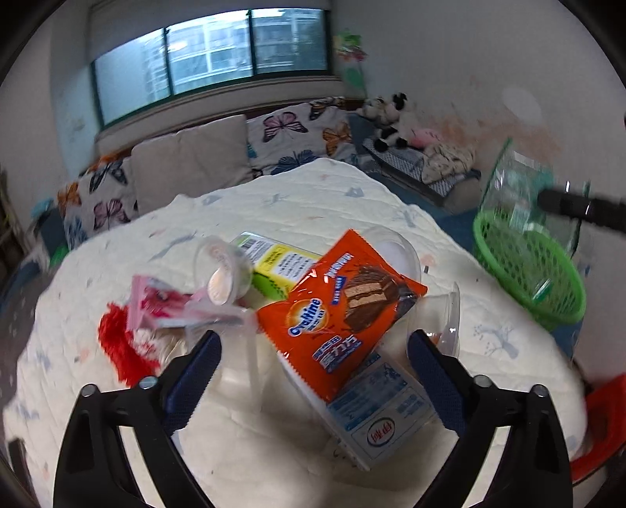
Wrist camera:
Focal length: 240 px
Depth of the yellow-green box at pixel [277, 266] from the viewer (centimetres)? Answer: approx. 21.3 cm
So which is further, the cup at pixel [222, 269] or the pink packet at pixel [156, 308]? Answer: the cup
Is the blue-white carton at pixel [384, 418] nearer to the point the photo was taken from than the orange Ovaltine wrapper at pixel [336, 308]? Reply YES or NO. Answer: YES
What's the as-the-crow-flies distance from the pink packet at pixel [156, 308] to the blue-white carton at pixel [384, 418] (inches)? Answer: approx. 7.2 in
